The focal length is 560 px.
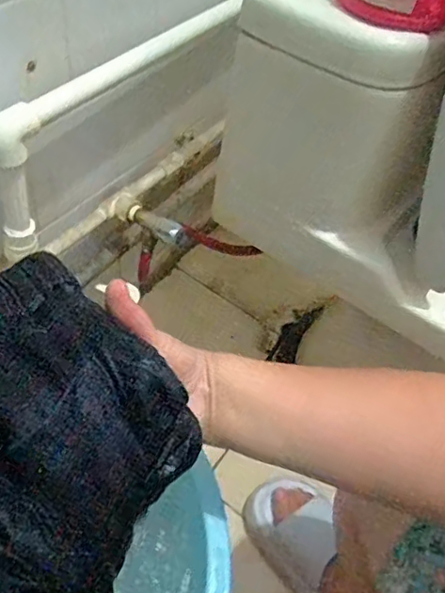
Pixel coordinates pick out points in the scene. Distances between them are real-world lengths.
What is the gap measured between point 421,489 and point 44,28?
0.517 m

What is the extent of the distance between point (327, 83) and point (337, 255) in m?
0.186

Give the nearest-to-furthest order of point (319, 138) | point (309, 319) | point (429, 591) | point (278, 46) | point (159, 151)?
1. point (429, 591)
2. point (278, 46)
3. point (319, 138)
4. point (159, 151)
5. point (309, 319)

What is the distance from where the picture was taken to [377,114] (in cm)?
50.1

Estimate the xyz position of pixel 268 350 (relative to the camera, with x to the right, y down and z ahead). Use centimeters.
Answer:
(8.5, 9.8, 106.2)

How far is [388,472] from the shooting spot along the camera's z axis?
371mm

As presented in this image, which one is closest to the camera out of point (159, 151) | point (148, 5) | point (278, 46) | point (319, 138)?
point (278, 46)

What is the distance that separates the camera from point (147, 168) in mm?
900

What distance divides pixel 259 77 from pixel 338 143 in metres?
0.102

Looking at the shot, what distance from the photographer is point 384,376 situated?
0.385m

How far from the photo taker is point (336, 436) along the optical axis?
1.237 feet

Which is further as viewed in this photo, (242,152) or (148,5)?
(148,5)

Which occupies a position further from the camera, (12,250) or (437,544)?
(12,250)

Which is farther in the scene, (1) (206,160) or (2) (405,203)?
(1) (206,160)

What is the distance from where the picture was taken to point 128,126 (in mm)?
836

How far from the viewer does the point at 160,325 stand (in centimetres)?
108.7

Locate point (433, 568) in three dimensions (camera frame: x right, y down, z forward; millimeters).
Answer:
(144, 184, 408)

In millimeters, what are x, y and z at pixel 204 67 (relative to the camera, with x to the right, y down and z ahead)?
(-24, -312, 737)

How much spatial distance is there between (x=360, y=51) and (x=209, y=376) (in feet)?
0.969

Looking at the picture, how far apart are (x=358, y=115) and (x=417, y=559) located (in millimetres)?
361

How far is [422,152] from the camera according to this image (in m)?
0.543

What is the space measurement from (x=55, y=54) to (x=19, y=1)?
0.064 meters

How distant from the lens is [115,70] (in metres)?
0.716
